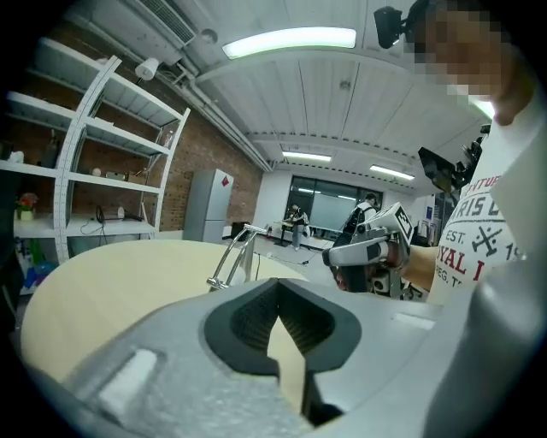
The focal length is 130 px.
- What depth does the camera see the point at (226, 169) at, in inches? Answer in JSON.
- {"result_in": 110.4}
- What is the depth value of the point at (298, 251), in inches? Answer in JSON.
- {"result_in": 146.7}
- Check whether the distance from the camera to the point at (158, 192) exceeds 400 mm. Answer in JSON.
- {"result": true}
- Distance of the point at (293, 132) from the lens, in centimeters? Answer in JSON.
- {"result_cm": 252.0}
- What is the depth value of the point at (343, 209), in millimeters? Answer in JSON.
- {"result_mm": 4287}
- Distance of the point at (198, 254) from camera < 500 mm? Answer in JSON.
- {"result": false}
